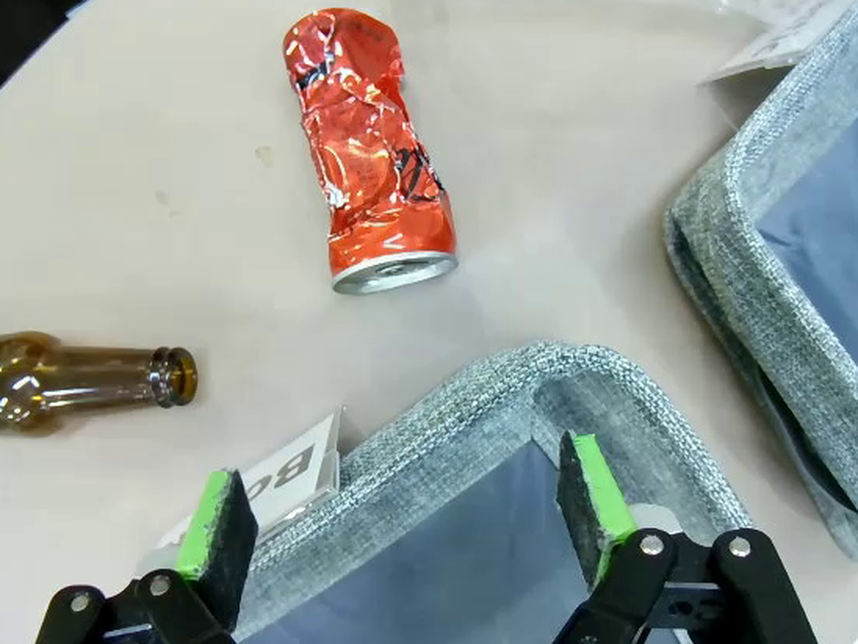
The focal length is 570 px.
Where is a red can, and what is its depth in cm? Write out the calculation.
Pixel: (365, 152)
Endpoints: (312, 158), (415, 136)
Span in pixels = sqrt((415 - 312)^2 + (158 - 136)^2) = 105 px
Real span: about 4.3 cm
Depth = focal length * real span / span in pixels = 570 * 4.3 / 105 = 23.3 cm
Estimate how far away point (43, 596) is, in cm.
27.0
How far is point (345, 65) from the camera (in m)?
0.23
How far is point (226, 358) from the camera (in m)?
0.26
